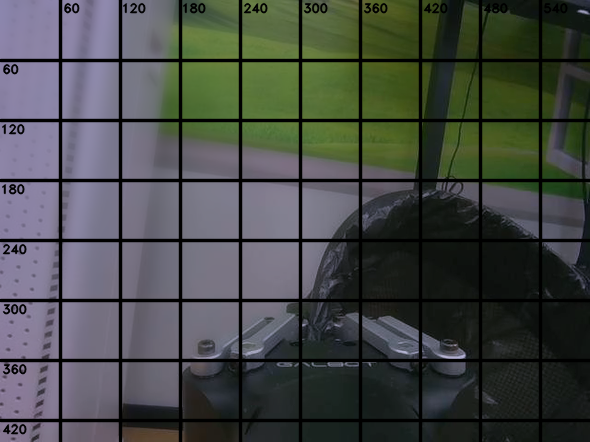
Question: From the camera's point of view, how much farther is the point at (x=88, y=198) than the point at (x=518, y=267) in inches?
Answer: Approximately 6.5 inches.

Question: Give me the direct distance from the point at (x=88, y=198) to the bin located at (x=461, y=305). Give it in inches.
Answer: About 16.7 inches, straight-line.

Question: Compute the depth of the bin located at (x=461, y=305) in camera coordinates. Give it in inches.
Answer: Its depth is about 11.6 inches.

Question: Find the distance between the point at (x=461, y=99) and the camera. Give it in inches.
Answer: The point at (x=461, y=99) sits about 40.4 inches away.

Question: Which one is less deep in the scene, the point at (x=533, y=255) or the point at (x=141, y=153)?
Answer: The point at (x=533, y=255) is the nearer one.

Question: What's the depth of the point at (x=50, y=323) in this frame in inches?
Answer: Approximately 17.1 inches.

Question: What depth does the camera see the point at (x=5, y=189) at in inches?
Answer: Roughly 16.1 inches from the viewpoint.

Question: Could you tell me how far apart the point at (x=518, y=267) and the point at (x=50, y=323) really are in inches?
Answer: 19.7 inches

